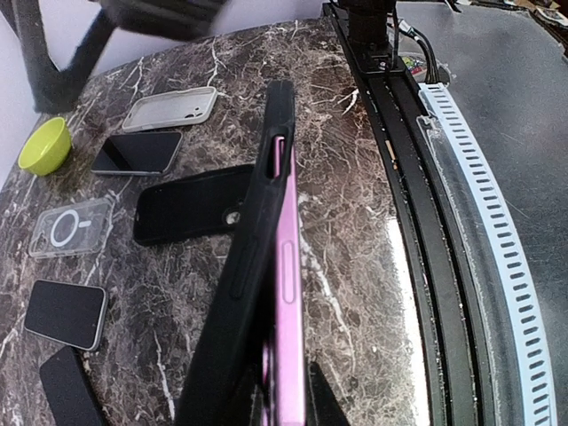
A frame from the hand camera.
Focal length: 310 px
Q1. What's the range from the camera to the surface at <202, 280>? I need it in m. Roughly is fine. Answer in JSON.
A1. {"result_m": 0.28}

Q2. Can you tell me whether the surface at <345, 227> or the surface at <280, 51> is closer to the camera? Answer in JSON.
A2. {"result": "surface at <345, 227>"}

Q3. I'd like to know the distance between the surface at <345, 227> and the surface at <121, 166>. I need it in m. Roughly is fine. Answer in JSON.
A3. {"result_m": 0.31}

